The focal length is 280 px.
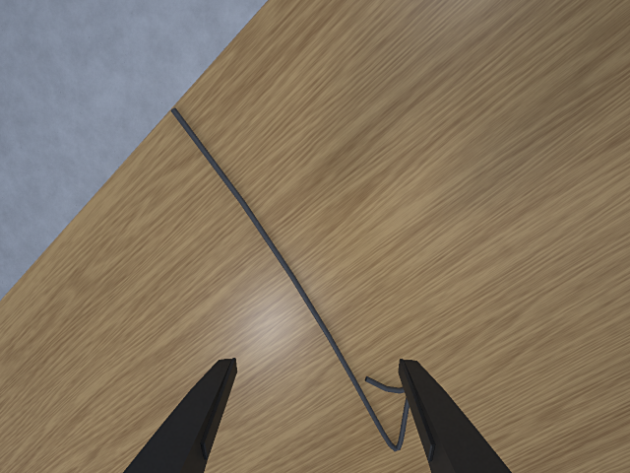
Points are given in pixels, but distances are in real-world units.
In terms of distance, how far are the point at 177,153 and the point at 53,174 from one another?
1024mm

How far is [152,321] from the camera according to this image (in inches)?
8.85

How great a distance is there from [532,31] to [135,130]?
3.139 feet

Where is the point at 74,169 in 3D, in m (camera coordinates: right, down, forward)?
(-0.748, -0.206, 0.884)

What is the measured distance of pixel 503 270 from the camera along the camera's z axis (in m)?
0.184

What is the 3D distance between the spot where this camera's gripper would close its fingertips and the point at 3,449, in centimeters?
38.0

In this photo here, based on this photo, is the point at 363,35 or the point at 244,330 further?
the point at 244,330

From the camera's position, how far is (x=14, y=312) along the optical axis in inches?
9.40

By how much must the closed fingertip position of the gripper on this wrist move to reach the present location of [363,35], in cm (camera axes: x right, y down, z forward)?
(2.7, -16.8, 4.7)

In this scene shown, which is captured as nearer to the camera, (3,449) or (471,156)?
(471,156)

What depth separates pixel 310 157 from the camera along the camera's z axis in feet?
0.598

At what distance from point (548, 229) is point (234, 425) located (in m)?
0.274

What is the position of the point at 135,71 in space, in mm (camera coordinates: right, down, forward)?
(-502, -461, 796)

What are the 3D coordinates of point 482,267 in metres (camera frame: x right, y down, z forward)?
(0.109, 0.020, 0.185)

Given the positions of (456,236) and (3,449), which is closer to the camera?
(456,236)

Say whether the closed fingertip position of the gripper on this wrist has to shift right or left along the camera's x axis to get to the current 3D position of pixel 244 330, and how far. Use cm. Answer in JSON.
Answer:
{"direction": "left", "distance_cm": 5.5}

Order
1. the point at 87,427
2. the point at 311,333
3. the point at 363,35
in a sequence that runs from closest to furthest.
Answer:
the point at 363,35, the point at 311,333, the point at 87,427

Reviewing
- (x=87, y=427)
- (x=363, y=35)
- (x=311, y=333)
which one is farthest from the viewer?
(x=87, y=427)

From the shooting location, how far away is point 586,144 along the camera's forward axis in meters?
0.163

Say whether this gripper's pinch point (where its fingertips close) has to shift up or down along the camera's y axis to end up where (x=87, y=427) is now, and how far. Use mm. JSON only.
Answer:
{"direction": "down", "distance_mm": 120}

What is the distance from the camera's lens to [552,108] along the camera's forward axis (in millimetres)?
161

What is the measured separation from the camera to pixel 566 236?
175 mm

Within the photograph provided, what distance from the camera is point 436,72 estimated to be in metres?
0.164

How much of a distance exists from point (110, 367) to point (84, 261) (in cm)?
9.3

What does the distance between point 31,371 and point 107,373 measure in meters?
0.076

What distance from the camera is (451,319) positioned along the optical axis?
196 mm

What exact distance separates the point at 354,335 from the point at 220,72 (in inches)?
7.76
